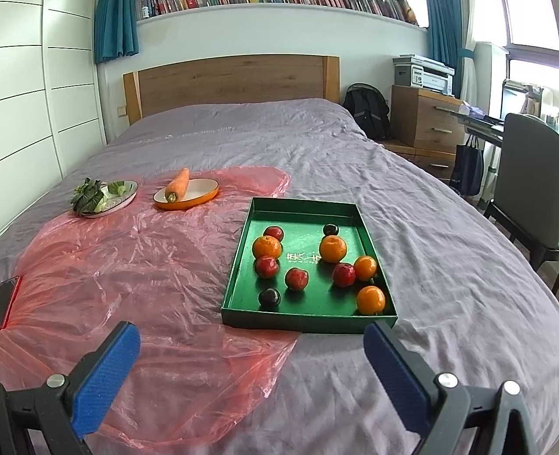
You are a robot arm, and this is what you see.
### I want to know how far point [201, 148] is from the camera.
1045 mm

### What's the straight distance from point [301, 207] over to point [141, 158]?
763 mm

### What is the Euclidean distance between point [372, 129] and point [423, 53]?
943 mm

### Please tell me the depth of point [141, 158] as seen from the camera.
960 mm

### What depth does the camera see point [423, 53] at?
1621 mm

### Answer this for the image: point [193, 161] closer to the camera than point [86, 302]?
no

### How far away from the viewer does point [301, 207] sit?
554 mm

